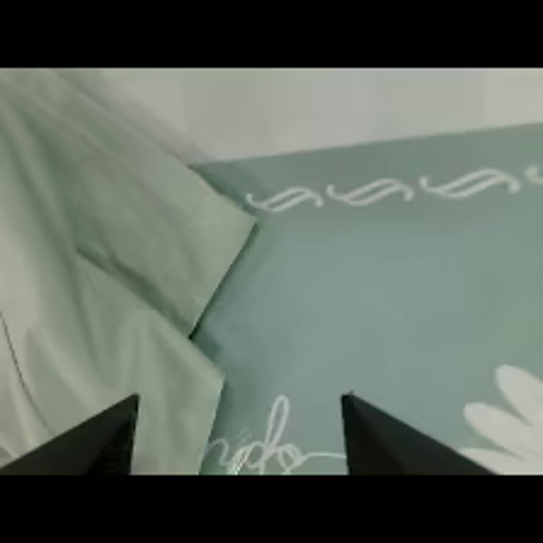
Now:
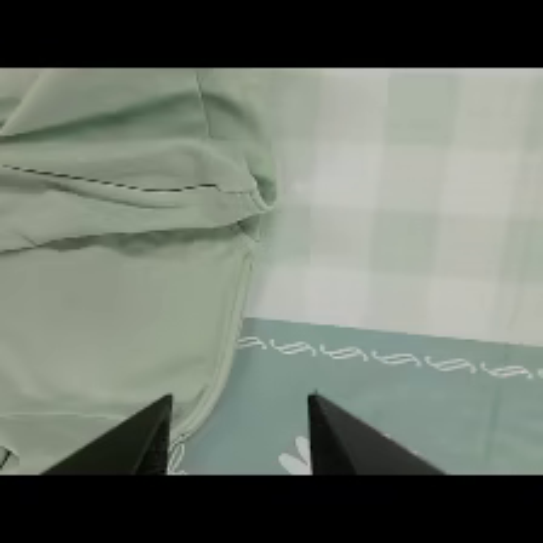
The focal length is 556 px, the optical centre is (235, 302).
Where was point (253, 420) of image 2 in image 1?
[399, 360]
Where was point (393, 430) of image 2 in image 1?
out of view
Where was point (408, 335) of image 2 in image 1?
out of view
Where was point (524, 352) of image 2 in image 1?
out of view
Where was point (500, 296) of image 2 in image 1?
out of view
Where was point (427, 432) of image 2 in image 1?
out of view
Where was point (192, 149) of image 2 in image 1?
out of view
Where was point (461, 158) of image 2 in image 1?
out of view
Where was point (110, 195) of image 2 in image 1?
out of view
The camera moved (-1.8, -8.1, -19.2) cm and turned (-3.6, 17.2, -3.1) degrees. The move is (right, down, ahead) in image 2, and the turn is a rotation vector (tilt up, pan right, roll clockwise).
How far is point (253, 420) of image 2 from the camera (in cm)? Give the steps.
Same point in image 1: (399, 360)
Lens distortion: small
Without the rotation = (399, 360) rotated by (3.6, -17.2, 3.1) degrees = (225, 327)
Parallax in y = 327 - 420 = -93 px
Pixels from centre = 327 - 302 = 25 px
Depth = (focal length * move down - pixels from centre * move ahead) / parallax = (556 * (-8.1) - 25 * (-19.2)) / (-93) = (-4503.6 - (-480)) / (-93) = -4023.6 / (-93) = 43.3 cm
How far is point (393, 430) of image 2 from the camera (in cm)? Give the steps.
Same point in image 1: out of view, so can't triangulate
Depth by eye: about 40.4 cm
